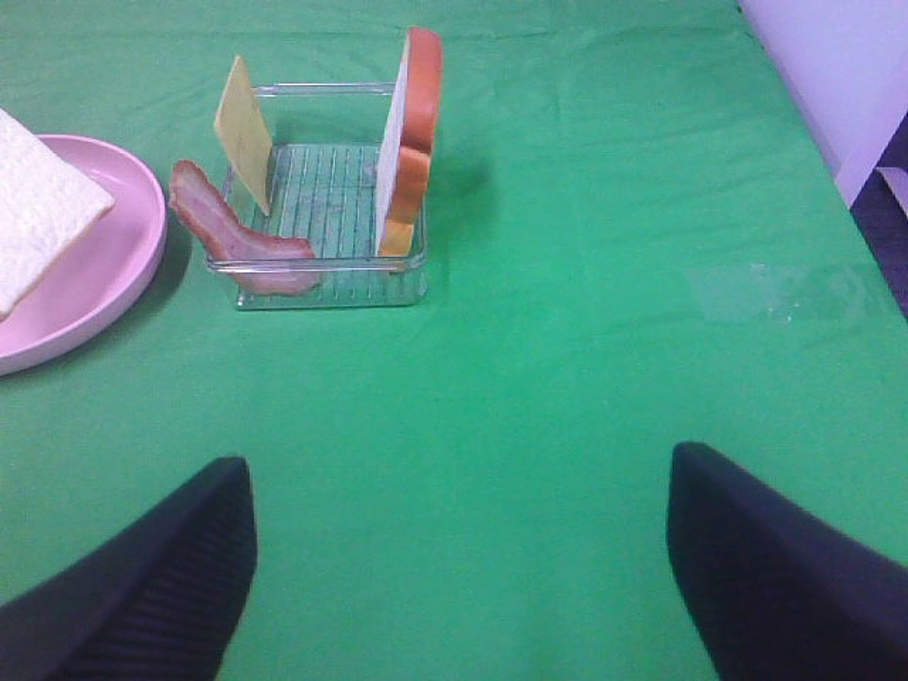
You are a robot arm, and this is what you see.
Along the camera's axes (x right, y down, z forward), how many inches is the cheese slice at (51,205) from the gripper's fingertips in x, in y, and in z? Make each value positive if it lies on that axis's positive side of the fingertips.
=> (-10.0, -4.0, 13.1)
Please report the offset of the bacon strip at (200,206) from the fingertips as a signed x, y, z triple in inches along the camera axes x right, y down, z forward.
=> (-5.9, -3.8, 11.9)
Give me the position of the bread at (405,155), taking the gripper's closed fingertip point as the reference, in inches along the camera axes (x right, y down, z forward).
=> (-1.1, -4.9, 11.5)
